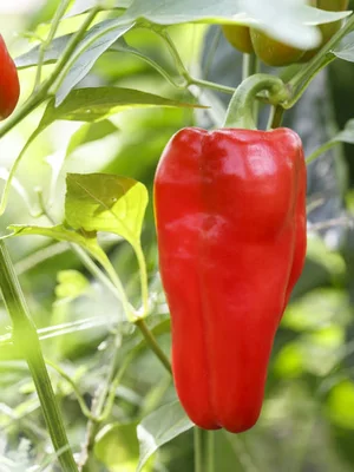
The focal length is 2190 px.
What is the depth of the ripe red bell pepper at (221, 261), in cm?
83.0
